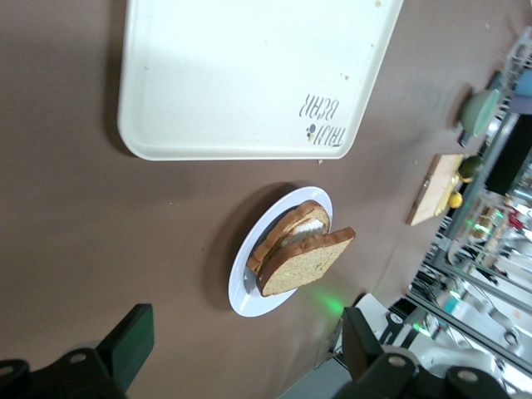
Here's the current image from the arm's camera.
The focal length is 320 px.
From this vantage point, how far off is the plate at column 228, row 79?
1. 15.9 cm
2. 31.5 cm
Answer:
2
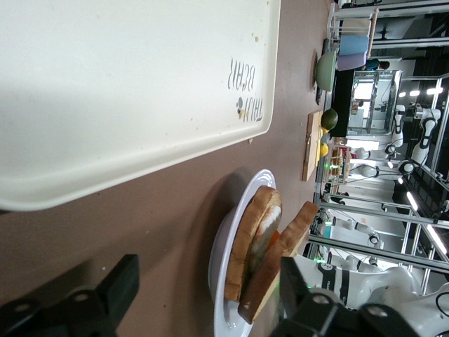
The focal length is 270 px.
From this vantage point, how far off is the plate at column 229, row 324?
1. 63.6 cm
2. 30.2 cm
3. 20.8 cm
4. 43.8 cm
Answer:
2
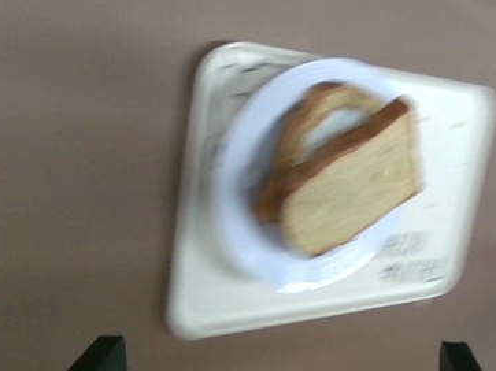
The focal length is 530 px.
From this vantage point, how far off is the plate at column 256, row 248?
1. 35.3 cm
2. 49.5 cm
Answer:
2
